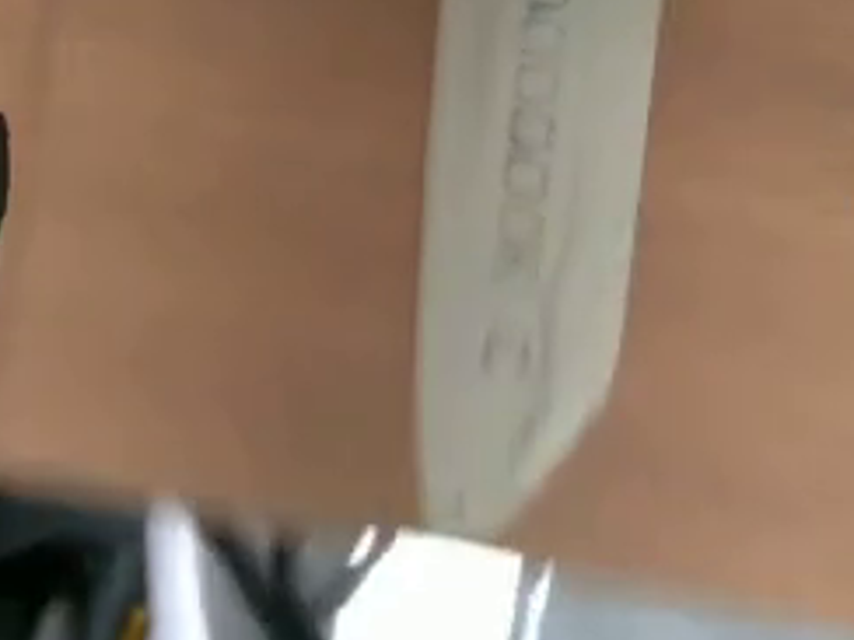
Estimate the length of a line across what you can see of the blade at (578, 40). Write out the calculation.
True size: about 4.5 cm
Endpoints: (440, 25), (656, 49)
Size in pixels = sqrt((656 - 440)^2 + (49 - 25)^2) = 217 px
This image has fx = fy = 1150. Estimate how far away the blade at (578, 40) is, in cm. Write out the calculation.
Depth = focal length * true size / size in pixels = 1150 * 4.5 / 217 = 23.8 cm
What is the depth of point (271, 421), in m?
0.253
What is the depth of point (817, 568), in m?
0.254
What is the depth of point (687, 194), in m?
0.248
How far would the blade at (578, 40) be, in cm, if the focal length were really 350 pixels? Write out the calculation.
Depth = focal length * true size / size in pixels = 350 * 4.5 / 217 = 7.3 cm
